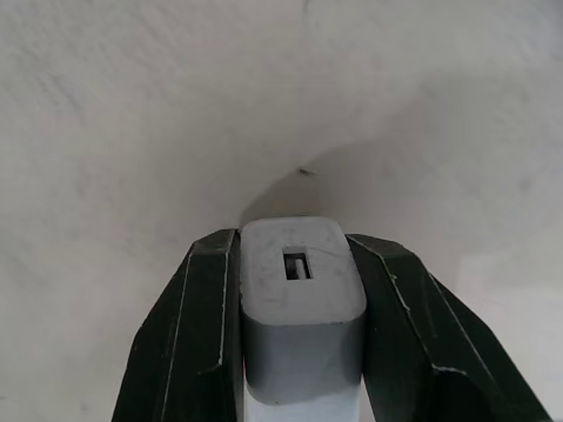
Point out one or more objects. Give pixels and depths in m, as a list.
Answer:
- small white rectangular plastic charger (300, 315): 0.077 m

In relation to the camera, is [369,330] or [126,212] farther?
[126,212]

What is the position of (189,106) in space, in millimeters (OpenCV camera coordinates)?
(-19, -22, 96)

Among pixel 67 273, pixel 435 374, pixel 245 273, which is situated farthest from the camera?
pixel 67 273

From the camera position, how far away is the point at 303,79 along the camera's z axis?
95 millimetres

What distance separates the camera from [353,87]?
0.317 feet

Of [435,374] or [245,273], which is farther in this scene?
[245,273]

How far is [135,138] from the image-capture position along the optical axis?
0.325 feet

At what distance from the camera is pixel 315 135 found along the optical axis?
0.102 meters

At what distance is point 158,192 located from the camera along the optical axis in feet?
0.349

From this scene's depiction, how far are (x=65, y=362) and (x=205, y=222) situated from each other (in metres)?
0.068

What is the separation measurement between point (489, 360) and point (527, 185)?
59 millimetres

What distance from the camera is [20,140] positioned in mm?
98

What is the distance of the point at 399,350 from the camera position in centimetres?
6.9

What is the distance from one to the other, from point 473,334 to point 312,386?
3.0 centimetres

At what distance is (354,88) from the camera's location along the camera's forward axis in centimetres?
9.7

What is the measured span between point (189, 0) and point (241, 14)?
1.0 centimetres

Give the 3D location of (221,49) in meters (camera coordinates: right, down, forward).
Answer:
(-0.012, -0.032, 0.091)
